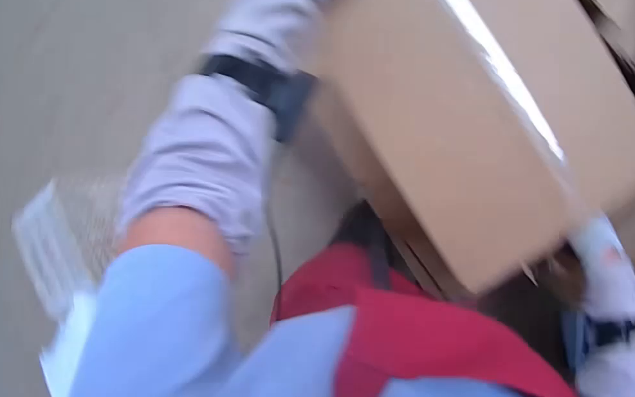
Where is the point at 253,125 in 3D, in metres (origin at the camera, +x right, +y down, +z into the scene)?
(-0.052, -0.057, 0.312)

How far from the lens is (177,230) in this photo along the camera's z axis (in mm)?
247

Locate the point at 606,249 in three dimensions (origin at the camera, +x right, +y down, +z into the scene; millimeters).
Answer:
(327, 65, 361)

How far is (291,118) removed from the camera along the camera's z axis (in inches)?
14.08

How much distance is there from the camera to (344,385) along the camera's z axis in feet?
0.65

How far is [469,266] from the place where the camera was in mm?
380

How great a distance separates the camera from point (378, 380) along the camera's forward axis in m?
0.20

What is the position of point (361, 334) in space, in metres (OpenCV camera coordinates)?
(0.026, 0.086, 0.240)

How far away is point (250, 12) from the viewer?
30.8cm

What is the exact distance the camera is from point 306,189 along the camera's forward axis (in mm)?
1194

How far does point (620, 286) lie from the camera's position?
33.7 centimetres

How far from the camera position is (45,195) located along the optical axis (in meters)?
0.98

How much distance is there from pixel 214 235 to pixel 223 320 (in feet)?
0.23
